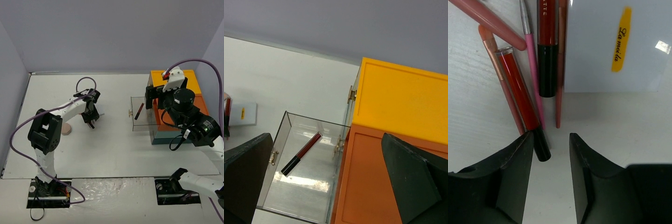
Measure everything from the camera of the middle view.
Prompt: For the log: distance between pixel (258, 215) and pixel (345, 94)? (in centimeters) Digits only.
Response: 42.6

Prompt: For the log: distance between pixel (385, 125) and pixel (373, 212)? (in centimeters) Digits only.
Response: 13.9

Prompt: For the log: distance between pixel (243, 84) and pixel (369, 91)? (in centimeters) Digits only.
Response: 44.7

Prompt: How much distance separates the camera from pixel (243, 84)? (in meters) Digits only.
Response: 0.597

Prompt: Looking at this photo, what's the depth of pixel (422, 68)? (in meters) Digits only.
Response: 0.702

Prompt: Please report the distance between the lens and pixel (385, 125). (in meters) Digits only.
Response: 0.326

